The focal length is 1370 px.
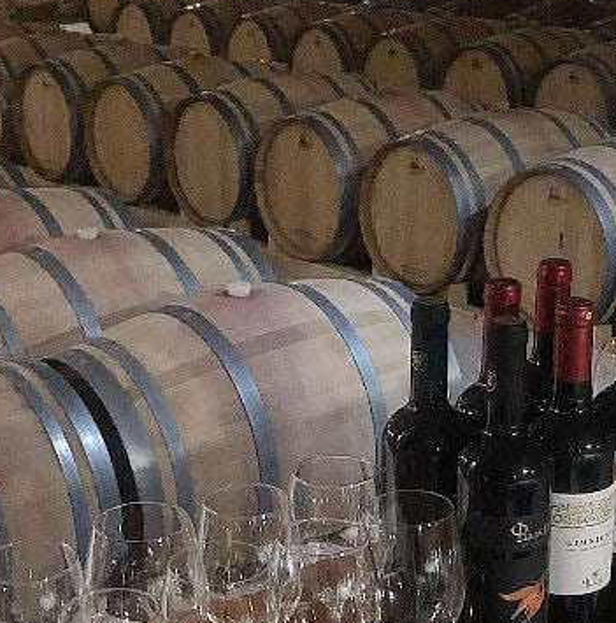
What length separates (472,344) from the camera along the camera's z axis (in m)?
2.41

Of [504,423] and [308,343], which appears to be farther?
[308,343]

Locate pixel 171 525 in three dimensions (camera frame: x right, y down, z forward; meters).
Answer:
(-0.14, 0.22, 1.39)

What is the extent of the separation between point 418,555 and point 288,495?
196 millimetres

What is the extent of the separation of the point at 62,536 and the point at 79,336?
0.79m

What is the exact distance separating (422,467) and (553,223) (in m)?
2.52

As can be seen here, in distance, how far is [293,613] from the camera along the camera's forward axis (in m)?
1.34

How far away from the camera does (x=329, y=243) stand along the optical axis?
4906 mm

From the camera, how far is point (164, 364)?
218cm

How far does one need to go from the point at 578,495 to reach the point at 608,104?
13.8 ft

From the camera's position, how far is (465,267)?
4.46 meters

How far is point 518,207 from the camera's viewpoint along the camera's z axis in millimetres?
4119

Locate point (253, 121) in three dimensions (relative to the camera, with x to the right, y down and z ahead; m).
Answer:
(-0.21, -0.72, 5.25)

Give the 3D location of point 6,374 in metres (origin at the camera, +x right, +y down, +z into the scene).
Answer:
(-0.46, 0.10, 2.09)

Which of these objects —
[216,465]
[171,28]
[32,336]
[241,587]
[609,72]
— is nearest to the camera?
[241,587]

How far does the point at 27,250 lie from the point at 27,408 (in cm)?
87

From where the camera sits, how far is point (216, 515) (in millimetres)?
1436

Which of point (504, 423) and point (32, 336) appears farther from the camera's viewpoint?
point (32, 336)

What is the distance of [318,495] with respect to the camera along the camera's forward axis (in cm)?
148

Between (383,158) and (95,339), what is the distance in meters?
2.44

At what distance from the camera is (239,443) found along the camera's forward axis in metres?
2.16

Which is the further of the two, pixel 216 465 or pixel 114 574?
pixel 216 465

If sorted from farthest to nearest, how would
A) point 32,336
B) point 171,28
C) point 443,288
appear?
point 171,28 → point 443,288 → point 32,336
